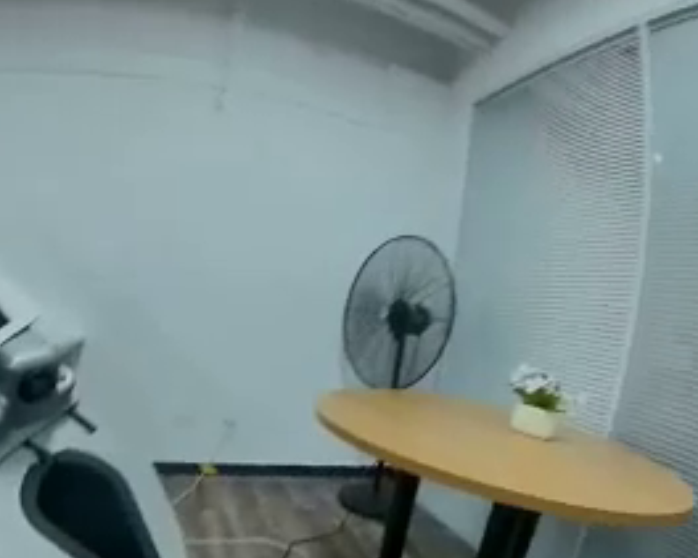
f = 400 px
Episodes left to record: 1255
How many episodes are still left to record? 1255 episodes
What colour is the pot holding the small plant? White or cream
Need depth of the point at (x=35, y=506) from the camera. The z-distance from the camera to the point at (x=35, y=506) is 0.10 metres.
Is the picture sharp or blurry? The picture is somewhat soft and blurry, with little fine detail.
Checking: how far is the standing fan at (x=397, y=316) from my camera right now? The standing fan at (x=397, y=316) is at a depth of 1.93 metres.
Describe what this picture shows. A room with pale walls has a rounded wooden table with a small potted plant on it, a dark standing fan behind it, and window blinds on the right.
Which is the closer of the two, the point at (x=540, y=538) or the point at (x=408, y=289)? From the camera's viewpoint, the closer of the point at (x=540, y=538) and the point at (x=408, y=289) is the point at (x=540, y=538).
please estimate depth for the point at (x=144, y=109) From the viewpoint of this photo, the point at (x=144, y=109) is 1.86 metres away.
